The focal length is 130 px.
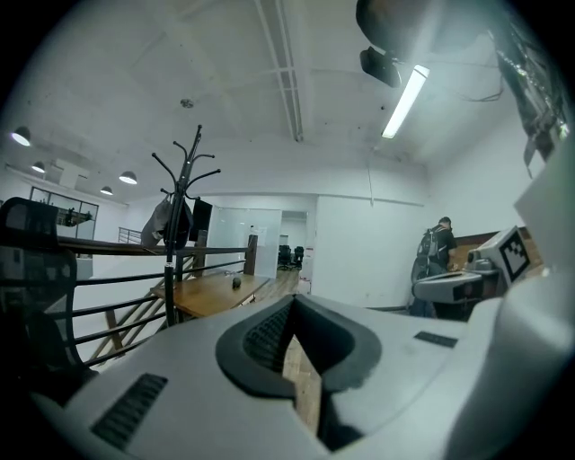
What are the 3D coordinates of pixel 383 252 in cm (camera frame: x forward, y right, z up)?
(223.3, 174.6, -45.6)

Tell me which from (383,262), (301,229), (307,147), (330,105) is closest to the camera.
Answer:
(330,105)

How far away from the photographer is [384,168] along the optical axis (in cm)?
237.0

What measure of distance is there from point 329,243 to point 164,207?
2333 mm

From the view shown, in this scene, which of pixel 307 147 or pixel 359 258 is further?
pixel 307 147

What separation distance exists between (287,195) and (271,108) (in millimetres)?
1763

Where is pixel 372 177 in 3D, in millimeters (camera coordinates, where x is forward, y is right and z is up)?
(2390, 1657, 1031)

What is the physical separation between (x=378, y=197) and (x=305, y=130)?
197.0cm

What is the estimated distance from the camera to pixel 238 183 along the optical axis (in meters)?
2.81

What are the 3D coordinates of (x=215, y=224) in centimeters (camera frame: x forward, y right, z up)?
(487.7, -289.4, 17.4)

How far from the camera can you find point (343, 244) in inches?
93.15

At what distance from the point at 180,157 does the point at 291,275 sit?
5.45 m

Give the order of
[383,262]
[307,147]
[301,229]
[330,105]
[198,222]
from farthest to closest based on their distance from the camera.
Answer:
[301,229], [198,222], [307,147], [383,262], [330,105]

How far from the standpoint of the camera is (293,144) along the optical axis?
2.74 m

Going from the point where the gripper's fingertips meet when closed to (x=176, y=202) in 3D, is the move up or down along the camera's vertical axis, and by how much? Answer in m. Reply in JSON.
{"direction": "up", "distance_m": 0.190}

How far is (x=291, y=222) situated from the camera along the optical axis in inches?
260.03

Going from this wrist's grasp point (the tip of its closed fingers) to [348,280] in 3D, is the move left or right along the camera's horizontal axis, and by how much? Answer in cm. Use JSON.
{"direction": "right", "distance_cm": 105.2}

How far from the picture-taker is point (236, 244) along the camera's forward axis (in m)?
4.76

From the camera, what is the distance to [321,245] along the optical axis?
242.2 cm

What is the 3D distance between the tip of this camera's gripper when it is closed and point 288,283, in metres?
4.10

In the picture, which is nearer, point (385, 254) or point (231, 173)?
point (385, 254)

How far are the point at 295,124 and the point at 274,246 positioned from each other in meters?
3.58

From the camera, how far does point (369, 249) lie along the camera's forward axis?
228.3 cm

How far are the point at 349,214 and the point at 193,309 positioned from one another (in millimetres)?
2567

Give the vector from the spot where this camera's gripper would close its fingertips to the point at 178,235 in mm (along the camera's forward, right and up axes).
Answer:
(494, -601, 15)

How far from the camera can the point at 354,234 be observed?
7.738 feet

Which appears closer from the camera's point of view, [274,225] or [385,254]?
[385,254]
